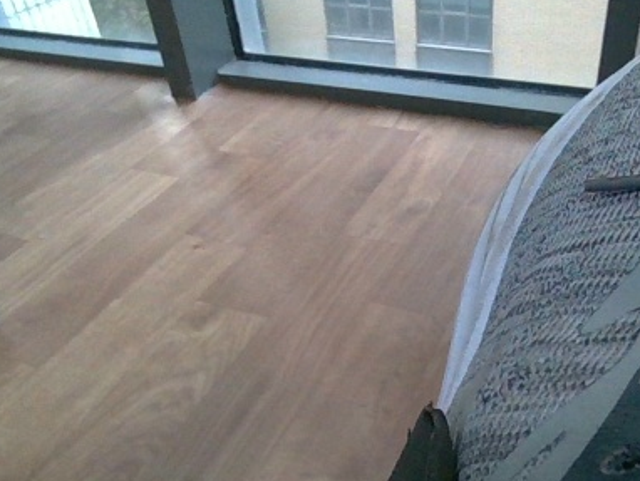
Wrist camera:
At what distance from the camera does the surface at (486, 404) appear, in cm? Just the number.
9.0
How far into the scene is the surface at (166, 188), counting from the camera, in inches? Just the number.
49.7
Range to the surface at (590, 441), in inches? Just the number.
2.7
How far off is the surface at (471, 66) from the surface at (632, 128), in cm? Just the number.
138.0
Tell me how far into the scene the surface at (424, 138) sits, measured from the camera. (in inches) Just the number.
51.6
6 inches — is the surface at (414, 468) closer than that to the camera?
yes
